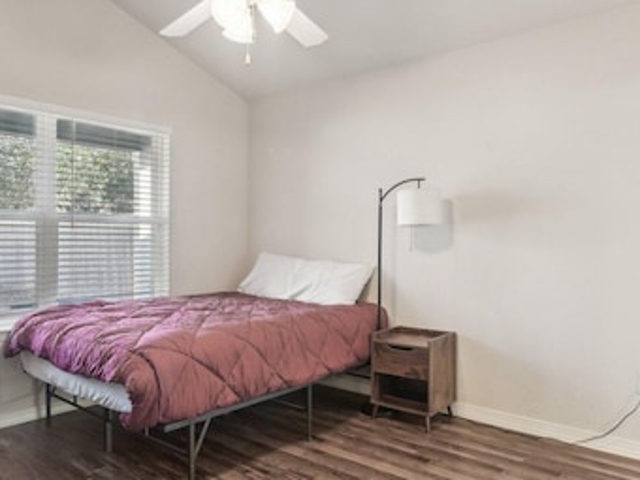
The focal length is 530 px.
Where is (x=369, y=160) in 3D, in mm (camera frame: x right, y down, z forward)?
(357, -582, 3883)

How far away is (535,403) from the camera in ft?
10.4

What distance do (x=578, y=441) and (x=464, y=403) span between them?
26.8 inches

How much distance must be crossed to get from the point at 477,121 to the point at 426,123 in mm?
353

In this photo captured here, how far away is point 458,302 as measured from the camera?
3474 millimetres

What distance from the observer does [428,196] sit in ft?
10.7

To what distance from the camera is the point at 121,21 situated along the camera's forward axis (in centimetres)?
368

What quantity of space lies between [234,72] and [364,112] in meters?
1.15

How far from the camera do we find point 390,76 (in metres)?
3.77

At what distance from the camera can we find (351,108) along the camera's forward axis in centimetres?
399

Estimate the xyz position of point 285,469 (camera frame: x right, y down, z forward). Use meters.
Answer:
(-0.18, 1.14, 2.62)

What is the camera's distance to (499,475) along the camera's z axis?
2.62 metres

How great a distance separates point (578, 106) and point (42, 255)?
337 cm

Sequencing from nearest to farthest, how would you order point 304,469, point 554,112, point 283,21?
point 283,21
point 304,469
point 554,112

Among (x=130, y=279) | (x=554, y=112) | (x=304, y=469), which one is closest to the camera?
(x=304, y=469)

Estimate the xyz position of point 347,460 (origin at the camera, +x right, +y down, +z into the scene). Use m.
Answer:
(0.13, 1.15, 2.76)

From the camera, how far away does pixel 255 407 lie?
11.8 ft

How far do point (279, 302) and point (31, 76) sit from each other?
2187 mm

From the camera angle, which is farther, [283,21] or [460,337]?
[460,337]

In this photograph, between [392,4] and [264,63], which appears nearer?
[392,4]

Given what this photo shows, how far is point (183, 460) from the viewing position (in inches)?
107

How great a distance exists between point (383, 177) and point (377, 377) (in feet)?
4.57

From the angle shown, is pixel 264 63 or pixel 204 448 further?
pixel 264 63
